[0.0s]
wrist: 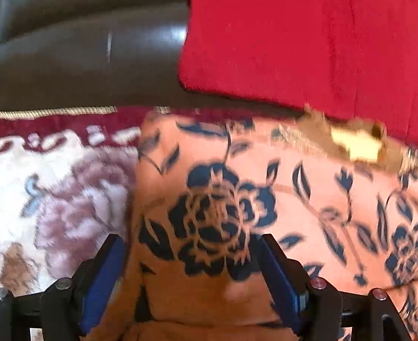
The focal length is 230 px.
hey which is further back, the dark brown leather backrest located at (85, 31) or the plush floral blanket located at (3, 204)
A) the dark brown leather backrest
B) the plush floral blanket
A
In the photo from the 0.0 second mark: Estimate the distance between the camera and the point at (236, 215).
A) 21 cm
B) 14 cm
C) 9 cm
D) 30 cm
B
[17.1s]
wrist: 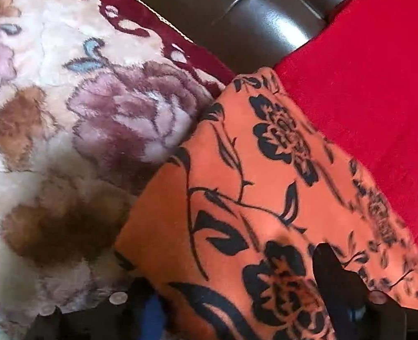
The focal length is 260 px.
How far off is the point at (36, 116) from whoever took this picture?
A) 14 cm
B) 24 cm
A
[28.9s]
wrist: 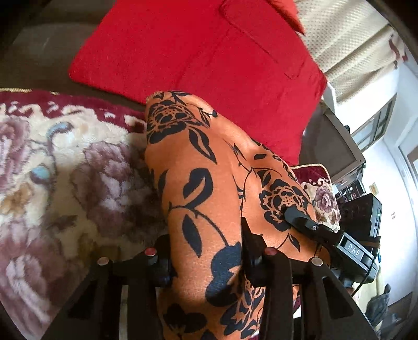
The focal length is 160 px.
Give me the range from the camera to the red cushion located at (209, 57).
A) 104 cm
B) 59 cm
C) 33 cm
C
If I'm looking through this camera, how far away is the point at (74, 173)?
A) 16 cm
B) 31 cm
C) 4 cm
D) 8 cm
A
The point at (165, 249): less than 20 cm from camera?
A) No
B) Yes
B
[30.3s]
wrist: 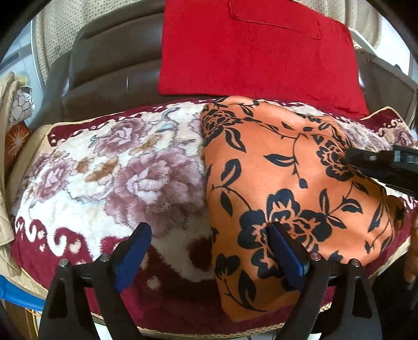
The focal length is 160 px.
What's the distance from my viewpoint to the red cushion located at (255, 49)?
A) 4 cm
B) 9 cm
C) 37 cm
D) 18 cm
C
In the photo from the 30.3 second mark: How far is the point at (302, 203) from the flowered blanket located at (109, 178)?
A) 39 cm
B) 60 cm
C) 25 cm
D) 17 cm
C
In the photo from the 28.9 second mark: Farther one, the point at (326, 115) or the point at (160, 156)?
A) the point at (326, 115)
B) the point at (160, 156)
A
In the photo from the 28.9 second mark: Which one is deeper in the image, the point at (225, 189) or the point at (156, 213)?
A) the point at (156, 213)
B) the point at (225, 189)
A
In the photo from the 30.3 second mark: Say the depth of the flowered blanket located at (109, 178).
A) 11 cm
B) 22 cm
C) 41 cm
B
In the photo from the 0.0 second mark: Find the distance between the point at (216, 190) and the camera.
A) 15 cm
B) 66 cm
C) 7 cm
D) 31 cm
A
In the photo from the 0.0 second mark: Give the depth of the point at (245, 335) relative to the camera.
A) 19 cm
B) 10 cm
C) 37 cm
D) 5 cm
B
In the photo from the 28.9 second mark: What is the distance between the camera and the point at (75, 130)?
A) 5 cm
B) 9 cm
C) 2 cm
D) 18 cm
D
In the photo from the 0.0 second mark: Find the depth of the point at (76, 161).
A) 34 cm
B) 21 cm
B
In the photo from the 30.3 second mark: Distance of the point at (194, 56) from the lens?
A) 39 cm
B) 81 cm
A
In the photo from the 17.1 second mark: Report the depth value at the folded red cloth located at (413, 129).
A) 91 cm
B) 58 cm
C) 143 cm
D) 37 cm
D
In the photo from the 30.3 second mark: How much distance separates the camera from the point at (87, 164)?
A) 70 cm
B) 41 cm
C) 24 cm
C
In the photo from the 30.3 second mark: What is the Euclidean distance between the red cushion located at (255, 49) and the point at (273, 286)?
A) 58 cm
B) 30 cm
A
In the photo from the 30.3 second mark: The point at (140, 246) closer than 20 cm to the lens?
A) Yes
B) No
A
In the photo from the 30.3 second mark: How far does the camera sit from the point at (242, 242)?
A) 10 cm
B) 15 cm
A
